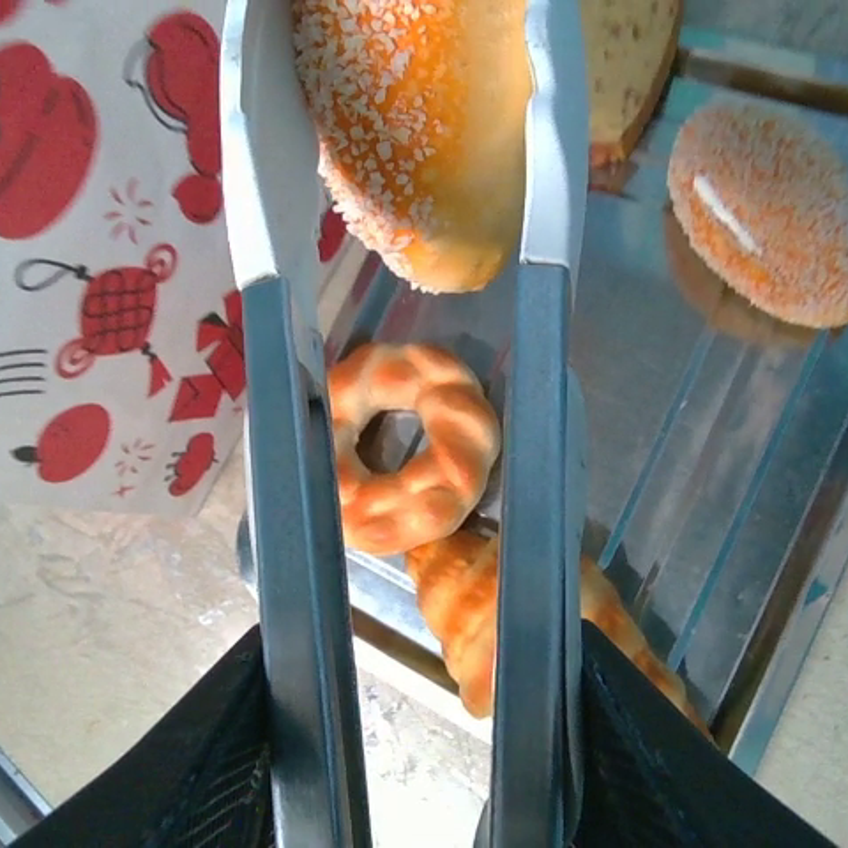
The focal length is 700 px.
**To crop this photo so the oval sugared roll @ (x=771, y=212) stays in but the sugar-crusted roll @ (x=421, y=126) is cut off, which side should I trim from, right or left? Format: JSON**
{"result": "left"}

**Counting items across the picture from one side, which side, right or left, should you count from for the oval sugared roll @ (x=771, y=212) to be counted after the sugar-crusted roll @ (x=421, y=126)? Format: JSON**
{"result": "left"}

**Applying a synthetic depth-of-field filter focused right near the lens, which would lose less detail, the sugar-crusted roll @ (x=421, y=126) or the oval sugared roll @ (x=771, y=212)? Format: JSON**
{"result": "the sugar-crusted roll"}

